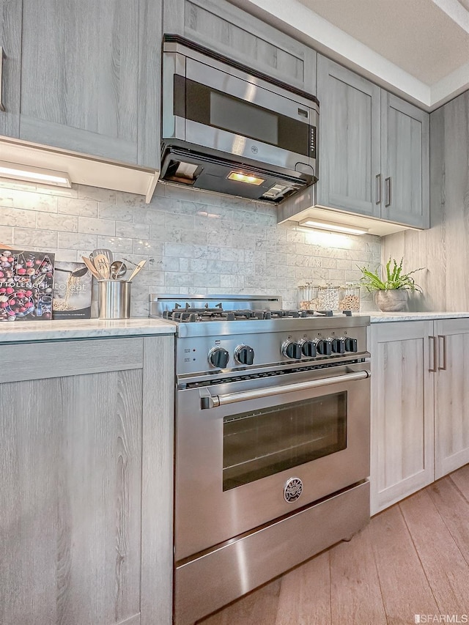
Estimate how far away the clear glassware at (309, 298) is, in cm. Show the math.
Edge pixels: (308, 283), (308, 310)
Actual span ≈ 17.5 cm
Span in pixels = 310 − 283 = 27 px
Focal length ≈ 310 px
Distance = focal length × actual span / span in pixels = 310 × 17.5 / 27 = 200.9 cm
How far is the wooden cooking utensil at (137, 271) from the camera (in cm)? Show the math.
Edge pixels: (145, 259), (127, 281)
Actual span ≈ 13.3 cm
Span in pixels = √((145 − 127)² + (281 − 259)²) = 28 px
Distance = focal length × actual span / span in pixels = 310 × 13.3 / 28 = 147.2 cm
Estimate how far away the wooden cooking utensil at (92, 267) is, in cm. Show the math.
Edge pixels: (88, 257), (98, 280)
Actual span ≈ 11.1 cm
Span in pixels = √((98 − 88)² + (280 − 257)²) = 25 px
Distance = focal length × actual span / span in pixels = 310 × 11.1 / 25 = 137.6 cm
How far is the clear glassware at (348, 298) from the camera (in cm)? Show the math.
Edge pixels: (351, 284), (351, 312)
Actual span ≈ 17.9 cm
Span in pixels = 312 − 284 = 28 px
Distance = focal length × actual span / span in pixels = 310 × 17.9 / 28 = 198.2 cm
